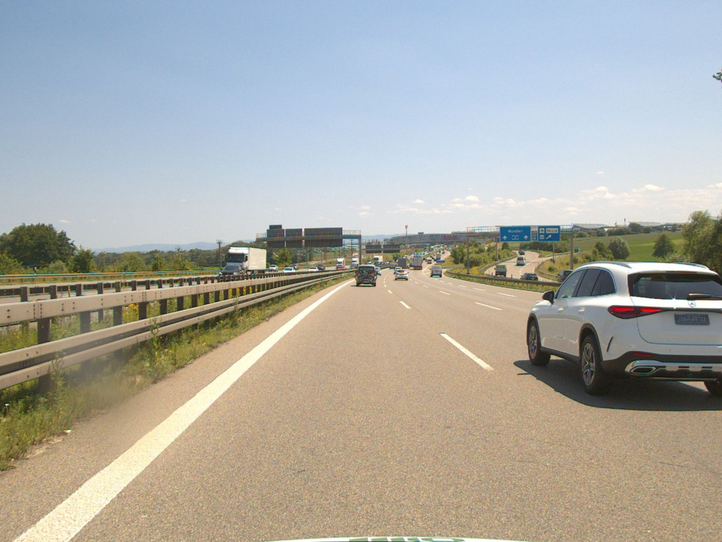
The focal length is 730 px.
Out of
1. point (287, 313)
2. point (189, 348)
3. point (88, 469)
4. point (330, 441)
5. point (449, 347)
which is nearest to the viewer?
point (88, 469)

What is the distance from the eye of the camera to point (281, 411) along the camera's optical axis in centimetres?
797

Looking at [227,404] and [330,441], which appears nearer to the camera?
[330,441]

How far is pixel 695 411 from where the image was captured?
27.0ft

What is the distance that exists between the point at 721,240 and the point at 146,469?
249 ft

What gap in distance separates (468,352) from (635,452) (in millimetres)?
7602

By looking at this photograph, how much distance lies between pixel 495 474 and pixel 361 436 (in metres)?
1.52

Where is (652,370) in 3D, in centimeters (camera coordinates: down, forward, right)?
(97, 743, 298)

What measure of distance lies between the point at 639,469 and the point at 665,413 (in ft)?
8.90

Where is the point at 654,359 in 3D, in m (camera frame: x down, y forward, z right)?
(0.87, 7.53, 3.04)

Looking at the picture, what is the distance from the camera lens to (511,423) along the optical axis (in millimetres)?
7463

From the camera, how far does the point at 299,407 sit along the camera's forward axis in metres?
8.22

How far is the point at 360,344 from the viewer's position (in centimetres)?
1523

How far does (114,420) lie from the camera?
7.34m

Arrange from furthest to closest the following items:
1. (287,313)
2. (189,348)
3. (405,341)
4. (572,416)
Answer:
(287,313) > (405,341) > (189,348) > (572,416)

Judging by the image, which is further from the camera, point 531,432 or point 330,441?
point 531,432

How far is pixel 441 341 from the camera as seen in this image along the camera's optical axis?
52.6 feet

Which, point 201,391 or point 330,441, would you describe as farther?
point 201,391

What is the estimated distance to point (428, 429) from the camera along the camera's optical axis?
23.8 ft

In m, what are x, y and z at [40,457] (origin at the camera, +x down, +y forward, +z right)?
(1.46, 6.03, -2.64)

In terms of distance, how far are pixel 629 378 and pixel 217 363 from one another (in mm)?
6435

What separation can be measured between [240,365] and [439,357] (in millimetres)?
3550

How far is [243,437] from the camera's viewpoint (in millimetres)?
6689
